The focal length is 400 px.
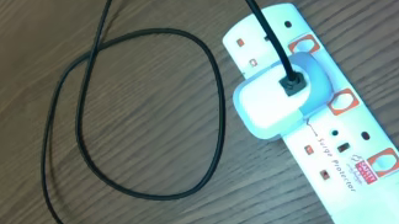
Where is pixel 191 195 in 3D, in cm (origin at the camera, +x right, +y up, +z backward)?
(-0.8, -8.0, -38.0)

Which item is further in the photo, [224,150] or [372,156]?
[224,150]

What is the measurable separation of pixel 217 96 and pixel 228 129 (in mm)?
34

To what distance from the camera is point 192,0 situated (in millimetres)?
410

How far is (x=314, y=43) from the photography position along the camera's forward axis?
1.126 feet

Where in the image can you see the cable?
[134,35]

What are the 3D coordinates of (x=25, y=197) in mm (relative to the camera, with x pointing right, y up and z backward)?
(-209, -102, -451)

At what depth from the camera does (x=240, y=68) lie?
1.171 feet

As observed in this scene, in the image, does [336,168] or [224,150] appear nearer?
[336,168]

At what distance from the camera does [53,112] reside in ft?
1.49

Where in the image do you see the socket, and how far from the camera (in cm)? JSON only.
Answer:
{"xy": [346, 164], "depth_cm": 31.5}

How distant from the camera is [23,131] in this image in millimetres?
465

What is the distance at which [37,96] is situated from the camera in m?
0.47

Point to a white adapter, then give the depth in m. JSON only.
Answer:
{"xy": [272, 99], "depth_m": 0.310}

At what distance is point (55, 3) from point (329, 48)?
314mm

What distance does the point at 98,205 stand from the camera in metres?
0.41

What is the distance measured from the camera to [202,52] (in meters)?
0.40

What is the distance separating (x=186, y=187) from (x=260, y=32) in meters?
0.16

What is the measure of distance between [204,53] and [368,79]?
0.14m

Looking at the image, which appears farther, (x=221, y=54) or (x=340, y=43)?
(x=221, y=54)
